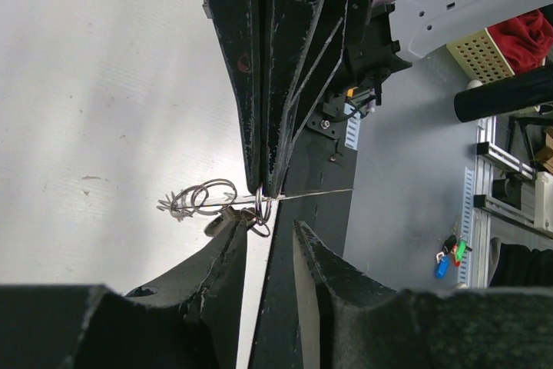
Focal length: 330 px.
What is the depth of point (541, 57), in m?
0.785
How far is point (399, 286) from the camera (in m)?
0.591
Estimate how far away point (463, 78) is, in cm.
76.2
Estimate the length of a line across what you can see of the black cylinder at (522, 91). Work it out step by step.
Real size ≈ 6.4 cm
Endpoints: (518, 75), (526, 107)
Size in the image = √((526 - 518)² + (107 - 75)²) = 33 px
